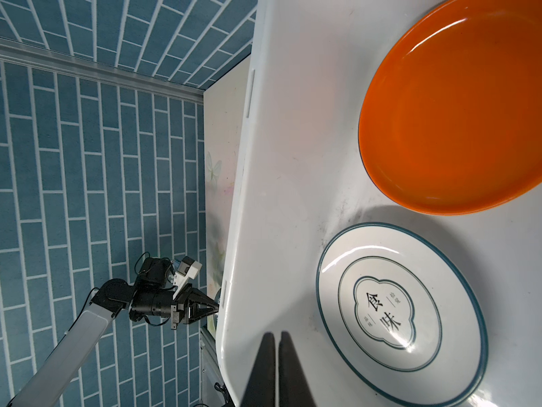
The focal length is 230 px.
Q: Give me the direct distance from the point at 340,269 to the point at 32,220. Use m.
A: The segment joining the point at 340,269 and the point at 32,220 has a length of 0.684 m.
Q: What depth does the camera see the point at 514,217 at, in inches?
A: From the lens, the point at 514,217 is about 6.9 in away.
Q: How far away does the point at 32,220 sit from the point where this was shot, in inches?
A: The point at 32,220 lies at roughly 20.9 in from the camera.
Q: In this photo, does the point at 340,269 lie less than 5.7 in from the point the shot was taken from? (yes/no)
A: No.
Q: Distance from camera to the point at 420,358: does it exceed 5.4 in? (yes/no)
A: Yes.
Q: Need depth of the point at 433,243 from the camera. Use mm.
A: The estimated depth of the point at 433,243 from the camera is 219 mm.
